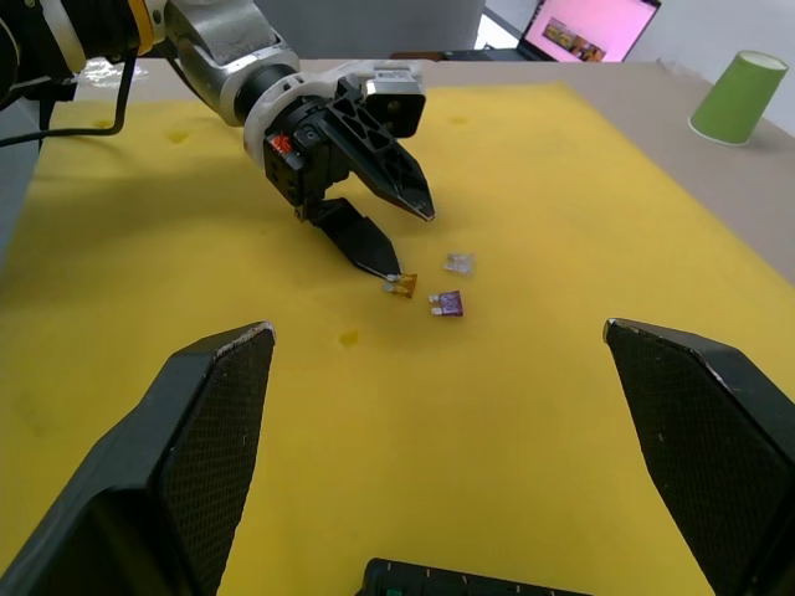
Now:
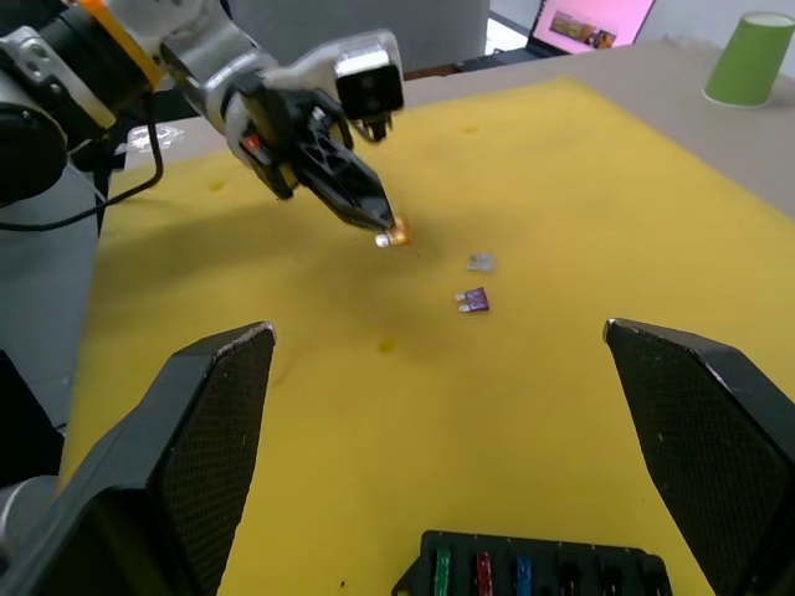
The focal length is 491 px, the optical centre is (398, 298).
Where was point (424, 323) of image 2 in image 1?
[393, 322]
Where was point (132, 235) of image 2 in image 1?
[74, 180]
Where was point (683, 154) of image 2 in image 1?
[668, 181]
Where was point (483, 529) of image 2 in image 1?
[436, 559]
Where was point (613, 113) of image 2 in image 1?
[603, 128]
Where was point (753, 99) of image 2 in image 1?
[734, 137]
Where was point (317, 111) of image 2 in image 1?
moved
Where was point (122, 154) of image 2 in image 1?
[72, 85]
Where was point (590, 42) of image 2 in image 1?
[578, 55]
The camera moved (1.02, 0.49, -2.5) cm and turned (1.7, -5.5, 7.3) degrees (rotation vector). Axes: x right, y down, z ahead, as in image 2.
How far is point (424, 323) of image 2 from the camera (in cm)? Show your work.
In image 1: (393, 322)
Lens distortion: small
Corrected for the turn = (393, 322) rotated by (-1.7, 5.5, -7.3) degrees = (444, 334)
Shift in x = 444 - 424 = 20 px
Pixels from centre = 444 - 398 = 46 px
Depth = (focal length × move right - pixels from centre × move ahead) / shift = (491 × 1.02 - 46 × (-2.5)) / 20 = (500.82 - (-115)) / 20 = 615.82 / 20 = 30.8 cm
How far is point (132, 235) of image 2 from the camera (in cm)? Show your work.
In image 1: (74, 180)
Lens distortion: small
Corrected for the turn = (74, 180) rotated by (-1.7, 5.5, -7.3) degrees = (129, 238)
Shift in x = 129 - 132 = -3 px, too small to triangulate
Estimated depth ≈ 38.1 cm
